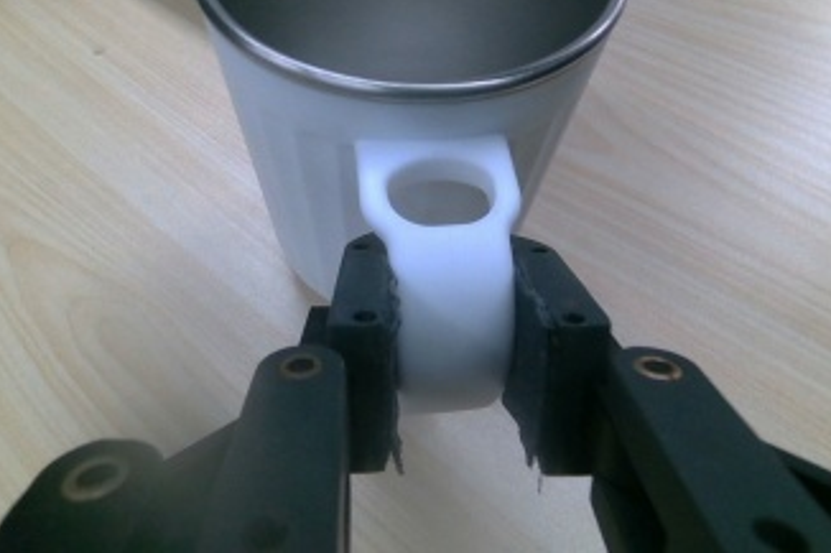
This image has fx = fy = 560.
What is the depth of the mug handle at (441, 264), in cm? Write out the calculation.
True size ≈ 4.5 cm
Endpoints: (436, 141), (447, 408)
Apparent size = √((447 − 436)² + (408 − 141)²) = 267 px
Depth = focal length × true size ÷ apparent size = 560 × 4.5 ÷ 267 = 9.4 cm
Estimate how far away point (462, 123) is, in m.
0.095
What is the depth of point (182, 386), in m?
0.168
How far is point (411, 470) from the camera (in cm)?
15.5
